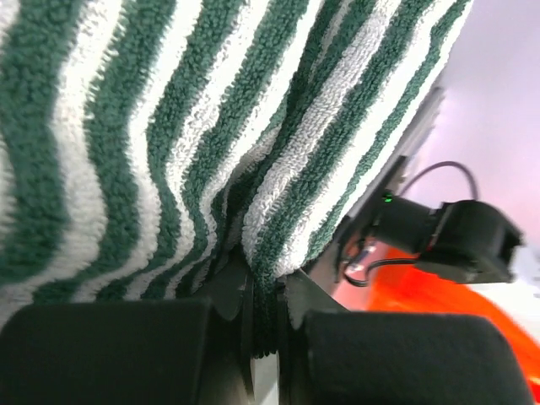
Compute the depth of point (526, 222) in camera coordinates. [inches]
24.9

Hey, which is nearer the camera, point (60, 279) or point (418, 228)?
point (60, 279)

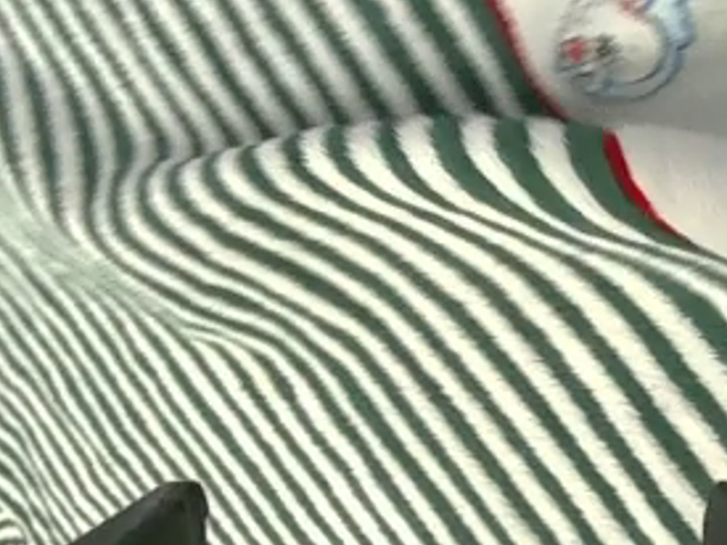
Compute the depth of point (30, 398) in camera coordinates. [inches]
21.2

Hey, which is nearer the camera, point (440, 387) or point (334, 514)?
point (440, 387)

